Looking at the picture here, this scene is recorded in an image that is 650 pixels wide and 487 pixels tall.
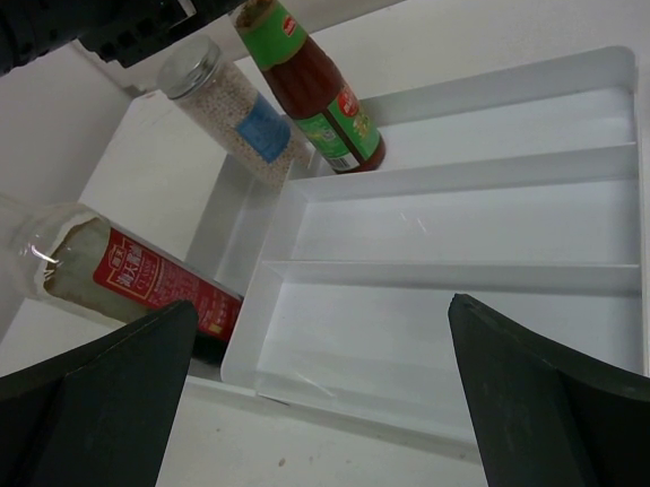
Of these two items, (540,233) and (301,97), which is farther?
(301,97)

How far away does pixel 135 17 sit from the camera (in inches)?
8.78

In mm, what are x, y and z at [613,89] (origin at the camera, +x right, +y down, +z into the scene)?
(208, -111, 313)

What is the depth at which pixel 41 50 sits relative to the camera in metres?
0.20

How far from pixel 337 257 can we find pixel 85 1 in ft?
0.79

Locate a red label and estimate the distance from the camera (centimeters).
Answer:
(131,283), 28.1 centimeters

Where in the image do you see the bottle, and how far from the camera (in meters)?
(317, 92), 0.322 meters

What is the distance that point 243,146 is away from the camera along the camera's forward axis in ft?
1.30

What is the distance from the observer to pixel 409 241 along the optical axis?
1.128 ft

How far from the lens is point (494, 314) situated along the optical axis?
0.386ft

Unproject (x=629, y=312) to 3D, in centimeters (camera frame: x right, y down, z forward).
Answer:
(17.1, 3.9, 24.3)

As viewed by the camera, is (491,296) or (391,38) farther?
(391,38)

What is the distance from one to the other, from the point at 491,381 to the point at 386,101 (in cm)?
32.6

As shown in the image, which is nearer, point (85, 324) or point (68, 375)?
point (68, 375)

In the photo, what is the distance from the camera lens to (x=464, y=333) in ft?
0.43

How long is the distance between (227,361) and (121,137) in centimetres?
55.9

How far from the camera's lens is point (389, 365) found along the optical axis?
304 mm

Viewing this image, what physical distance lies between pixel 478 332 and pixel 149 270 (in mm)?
234

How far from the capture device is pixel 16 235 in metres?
0.25
